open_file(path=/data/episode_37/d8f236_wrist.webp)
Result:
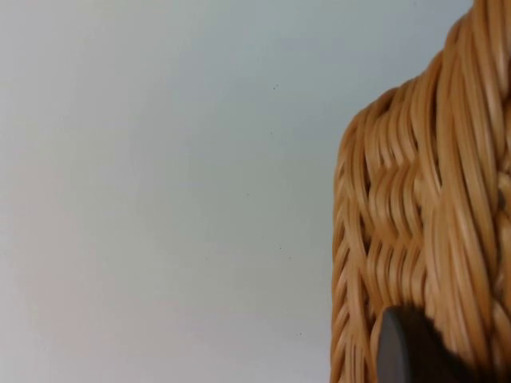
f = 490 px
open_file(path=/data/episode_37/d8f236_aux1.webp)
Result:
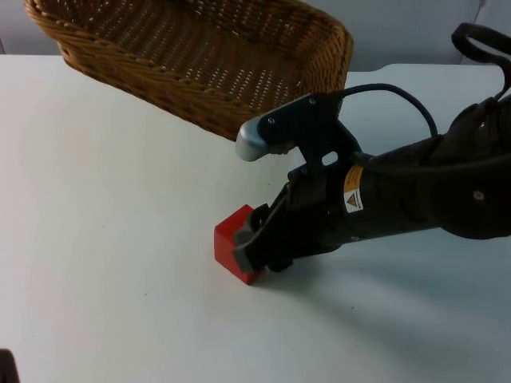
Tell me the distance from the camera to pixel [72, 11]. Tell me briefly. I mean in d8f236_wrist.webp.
Pixel [72, 11] sits 13.2 inches from the camera.
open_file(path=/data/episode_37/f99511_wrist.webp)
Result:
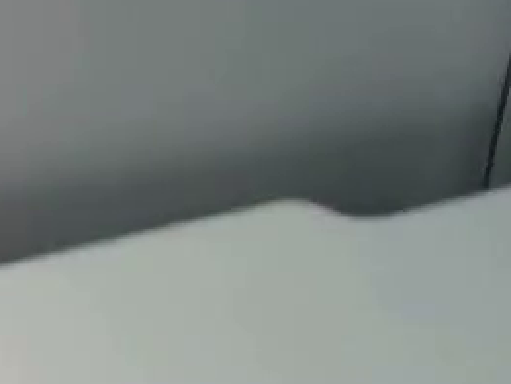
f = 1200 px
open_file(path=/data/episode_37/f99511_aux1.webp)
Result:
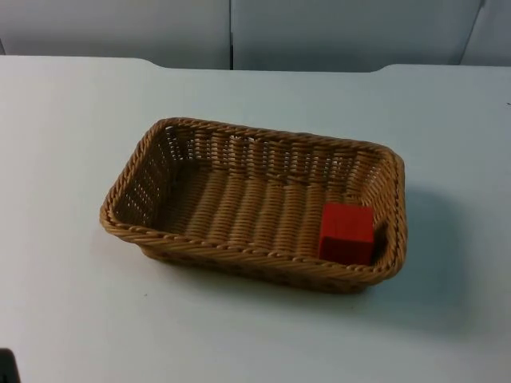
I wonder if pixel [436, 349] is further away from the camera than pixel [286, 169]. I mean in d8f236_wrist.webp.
No
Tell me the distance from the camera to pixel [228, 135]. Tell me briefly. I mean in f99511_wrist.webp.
The camera sees pixel [228, 135] at a depth of 30.8 inches.
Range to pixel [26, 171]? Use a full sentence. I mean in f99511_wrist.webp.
As far as I can tell, pixel [26, 171] is 30.1 inches from the camera.
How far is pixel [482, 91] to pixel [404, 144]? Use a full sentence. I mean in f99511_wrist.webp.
The actual distance between pixel [482, 91] and pixel [404, 144] is close to 2.5 inches.
